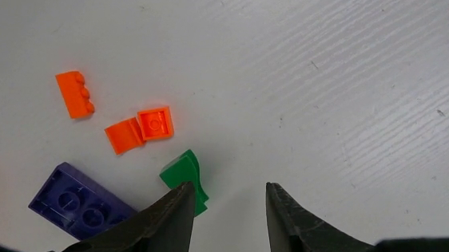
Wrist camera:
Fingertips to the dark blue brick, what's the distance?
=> 9.5 centimeters.
